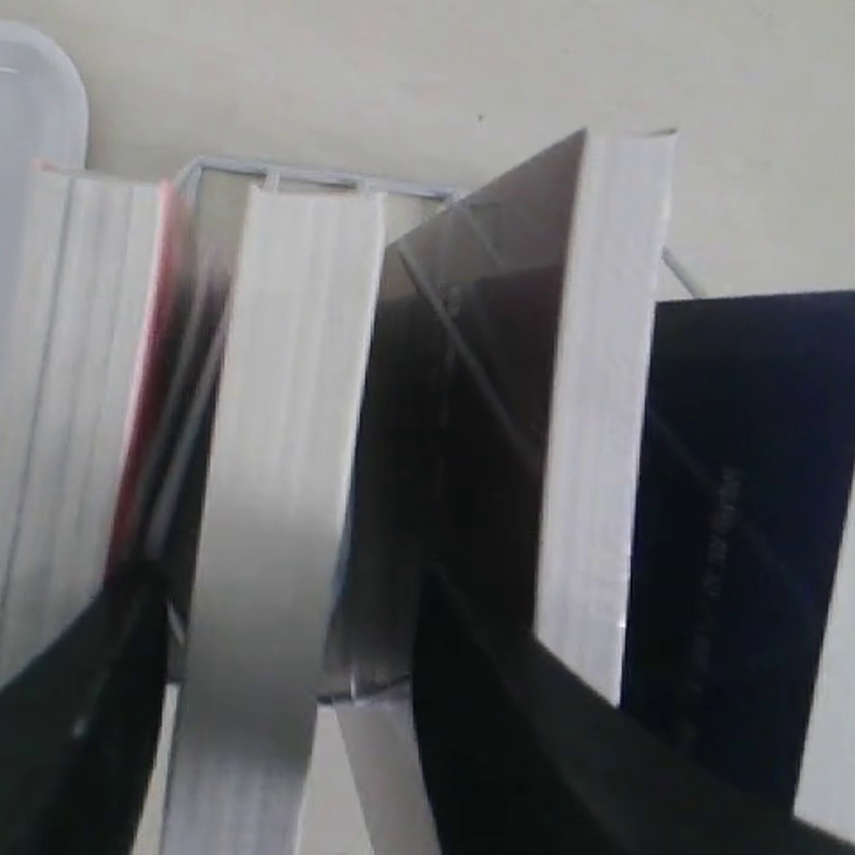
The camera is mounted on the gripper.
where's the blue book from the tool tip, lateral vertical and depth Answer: It's 6.9 centimetres to the right, 2.7 centimetres up and 2.2 centimetres forward.
